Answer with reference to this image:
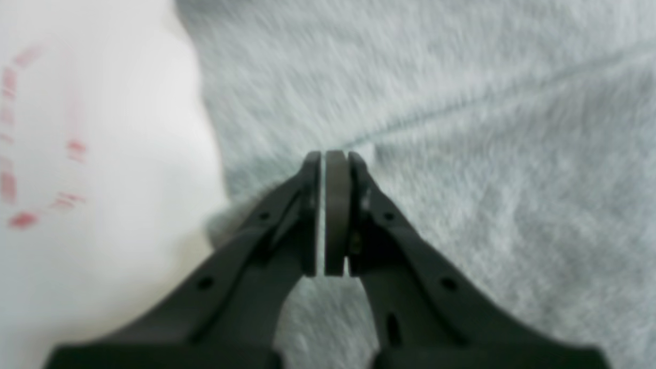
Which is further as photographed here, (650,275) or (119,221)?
(119,221)

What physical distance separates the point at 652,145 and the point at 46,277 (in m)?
0.304

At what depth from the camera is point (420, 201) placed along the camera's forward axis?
4.82 inches

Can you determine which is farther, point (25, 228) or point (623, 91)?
point (25, 228)

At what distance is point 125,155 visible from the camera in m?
0.174

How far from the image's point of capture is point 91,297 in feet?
0.519

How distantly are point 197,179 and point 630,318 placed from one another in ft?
0.631

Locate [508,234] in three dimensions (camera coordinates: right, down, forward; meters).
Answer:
(0.070, 0.020, 0.112)

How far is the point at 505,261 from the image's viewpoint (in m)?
0.110

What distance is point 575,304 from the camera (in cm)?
10.3

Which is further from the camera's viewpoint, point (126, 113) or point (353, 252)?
point (126, 113)

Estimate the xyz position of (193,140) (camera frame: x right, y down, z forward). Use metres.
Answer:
(-0.076, -0.024, 0.164)

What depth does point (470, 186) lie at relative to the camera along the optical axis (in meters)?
0.118

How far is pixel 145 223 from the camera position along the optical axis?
0.160 metres

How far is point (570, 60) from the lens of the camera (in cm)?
12.1

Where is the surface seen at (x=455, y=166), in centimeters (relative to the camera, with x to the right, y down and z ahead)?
(5.4, -0.7, 12.2)

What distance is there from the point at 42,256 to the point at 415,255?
222 mm

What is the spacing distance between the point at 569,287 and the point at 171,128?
204 millimetres

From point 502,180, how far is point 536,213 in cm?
1.7

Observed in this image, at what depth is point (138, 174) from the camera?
6.62 inches

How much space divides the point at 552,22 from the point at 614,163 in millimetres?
67
